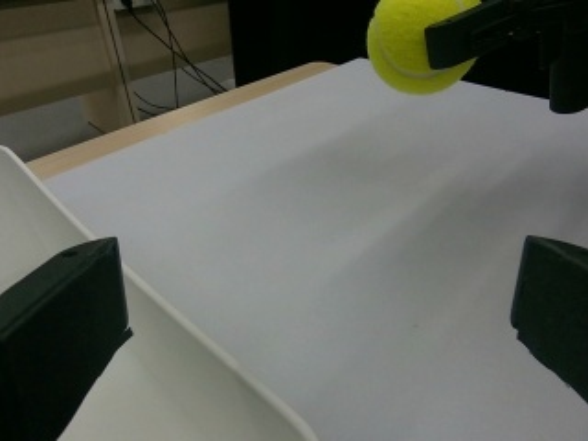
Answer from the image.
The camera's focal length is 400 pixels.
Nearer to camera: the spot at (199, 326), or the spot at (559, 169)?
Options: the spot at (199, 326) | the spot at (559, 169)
the spot at (199, 326)

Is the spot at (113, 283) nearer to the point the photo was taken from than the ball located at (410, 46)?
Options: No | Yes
Yes

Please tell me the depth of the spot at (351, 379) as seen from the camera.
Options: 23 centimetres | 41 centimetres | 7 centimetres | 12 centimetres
23 centimetres

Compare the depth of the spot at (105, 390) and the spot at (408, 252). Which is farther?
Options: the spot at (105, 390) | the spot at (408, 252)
the spot at (408, 252)

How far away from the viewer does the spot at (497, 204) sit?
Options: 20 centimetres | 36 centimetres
36 centimetres

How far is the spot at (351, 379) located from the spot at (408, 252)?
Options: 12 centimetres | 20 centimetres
12 centimetres

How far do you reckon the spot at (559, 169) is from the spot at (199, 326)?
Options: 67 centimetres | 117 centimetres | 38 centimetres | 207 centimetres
38 centimetres

